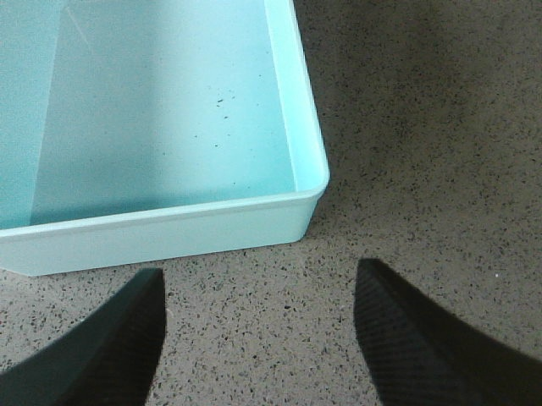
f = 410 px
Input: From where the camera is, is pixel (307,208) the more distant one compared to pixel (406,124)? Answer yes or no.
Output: no
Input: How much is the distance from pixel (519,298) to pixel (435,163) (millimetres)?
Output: 115 millimetres
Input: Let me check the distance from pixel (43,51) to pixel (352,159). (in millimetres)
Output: 306 millimetres
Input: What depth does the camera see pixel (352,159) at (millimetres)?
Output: 349 millimetres
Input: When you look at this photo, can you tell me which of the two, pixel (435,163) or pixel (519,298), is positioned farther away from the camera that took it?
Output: pixel (435,163)
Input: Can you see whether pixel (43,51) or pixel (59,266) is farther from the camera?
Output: pixel (43,51)
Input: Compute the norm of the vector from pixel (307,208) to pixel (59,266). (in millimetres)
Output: 183 millimetres
